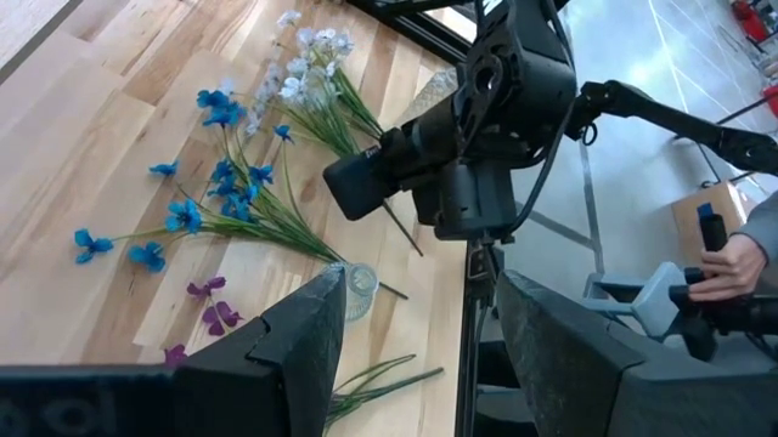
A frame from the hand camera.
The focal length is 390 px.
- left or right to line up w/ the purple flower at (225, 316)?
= left
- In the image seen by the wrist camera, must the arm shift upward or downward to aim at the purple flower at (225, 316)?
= down
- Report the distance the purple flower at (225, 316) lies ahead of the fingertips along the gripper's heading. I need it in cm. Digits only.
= 23.0
